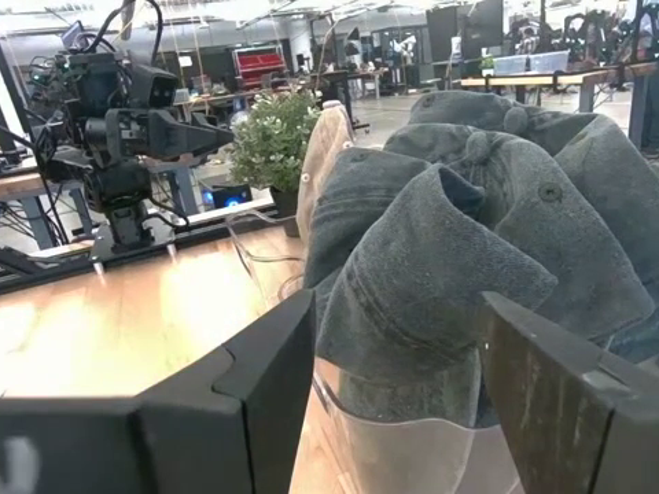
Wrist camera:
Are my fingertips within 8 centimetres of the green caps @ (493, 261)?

yes

